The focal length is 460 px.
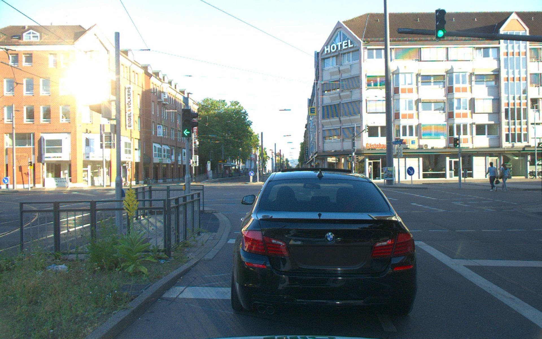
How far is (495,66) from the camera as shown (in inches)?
2233

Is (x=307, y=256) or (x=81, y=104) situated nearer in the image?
(x=307, y=256)

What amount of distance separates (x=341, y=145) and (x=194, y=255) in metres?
52.0

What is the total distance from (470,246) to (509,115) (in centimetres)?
5435

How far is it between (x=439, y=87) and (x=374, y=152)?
1146cm

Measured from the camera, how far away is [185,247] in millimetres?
8624

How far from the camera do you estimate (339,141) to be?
59.1 metres

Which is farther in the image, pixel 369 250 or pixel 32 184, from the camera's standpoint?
pixel 32 184

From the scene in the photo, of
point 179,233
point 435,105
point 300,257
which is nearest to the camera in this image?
point 300,257

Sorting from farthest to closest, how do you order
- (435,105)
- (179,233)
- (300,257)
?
1. (435,105)
2. (179,233)
3. (300,257)

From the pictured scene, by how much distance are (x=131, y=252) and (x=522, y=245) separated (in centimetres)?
761

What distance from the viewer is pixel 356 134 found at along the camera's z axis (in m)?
57.0

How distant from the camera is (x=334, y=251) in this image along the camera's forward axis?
3835 mm

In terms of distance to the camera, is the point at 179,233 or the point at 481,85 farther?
the point at 481,85

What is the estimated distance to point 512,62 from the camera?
58.5 metres

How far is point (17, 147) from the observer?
2226 inches

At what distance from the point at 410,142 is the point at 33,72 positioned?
47358mm

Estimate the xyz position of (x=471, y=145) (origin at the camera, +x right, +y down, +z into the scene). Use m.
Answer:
(24.45, -2.53, 56.83)

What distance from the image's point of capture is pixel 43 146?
186 feet

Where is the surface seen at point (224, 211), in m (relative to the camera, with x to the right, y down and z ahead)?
(-1.81, 1.51, 16.29)

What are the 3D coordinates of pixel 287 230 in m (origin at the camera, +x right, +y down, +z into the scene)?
(0.10, 0.51, 3.85)

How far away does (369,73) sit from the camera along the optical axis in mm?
56550

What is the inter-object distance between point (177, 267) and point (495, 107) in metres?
58.5
